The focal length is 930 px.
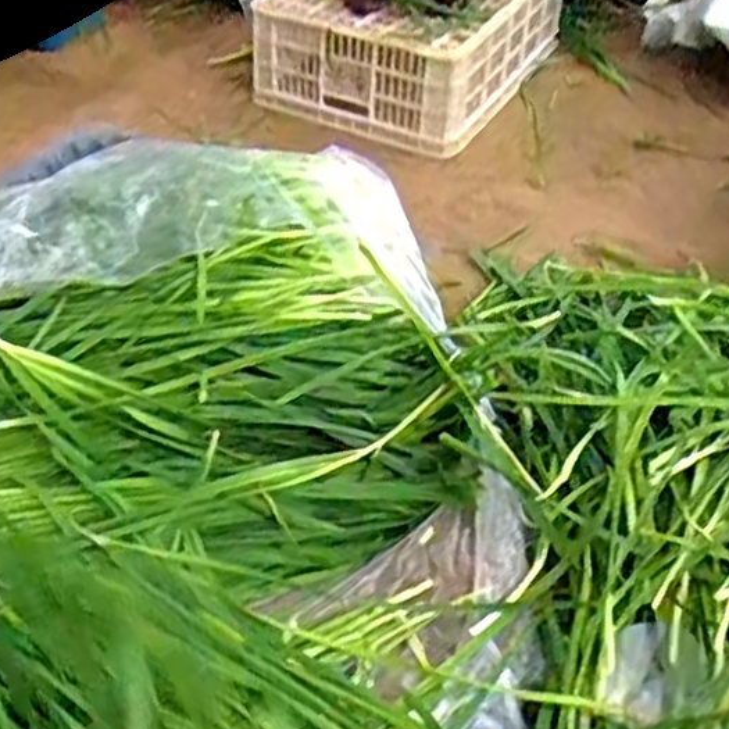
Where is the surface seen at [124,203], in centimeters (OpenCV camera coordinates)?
(-20.8, -13.9, 79.7)

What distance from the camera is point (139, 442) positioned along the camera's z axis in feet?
2.49

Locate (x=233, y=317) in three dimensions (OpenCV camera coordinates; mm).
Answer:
(-117, -42, 830)

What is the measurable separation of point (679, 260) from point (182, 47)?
3.740 feet

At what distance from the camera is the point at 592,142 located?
5.727 feet

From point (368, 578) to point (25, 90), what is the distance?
4.257 feet

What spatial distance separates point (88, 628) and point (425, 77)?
1.08 metres

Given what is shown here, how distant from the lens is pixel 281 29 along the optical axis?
1.56m

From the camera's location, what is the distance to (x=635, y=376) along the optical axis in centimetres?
83.9

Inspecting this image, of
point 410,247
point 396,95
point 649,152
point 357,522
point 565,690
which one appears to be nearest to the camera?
point 565,690

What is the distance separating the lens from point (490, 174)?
5.187 feet

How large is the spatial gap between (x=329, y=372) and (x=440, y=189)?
2.580 feet

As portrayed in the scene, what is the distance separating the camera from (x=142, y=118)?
167.9cm

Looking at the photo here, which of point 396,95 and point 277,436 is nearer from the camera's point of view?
point 277,436

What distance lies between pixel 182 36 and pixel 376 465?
4.634 ft

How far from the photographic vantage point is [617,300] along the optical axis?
3.381 feet

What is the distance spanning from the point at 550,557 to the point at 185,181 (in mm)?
454

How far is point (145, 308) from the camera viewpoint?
0.80 m

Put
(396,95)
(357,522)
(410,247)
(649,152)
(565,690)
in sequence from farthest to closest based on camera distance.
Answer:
(649,152), (396,95), (410,247), (357,522), (565,690)

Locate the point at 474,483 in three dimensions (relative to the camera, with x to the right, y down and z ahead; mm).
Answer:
(91, 99, 773)

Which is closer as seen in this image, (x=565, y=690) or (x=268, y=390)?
(x=565, y=690)

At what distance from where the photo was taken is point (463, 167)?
63.56 inches
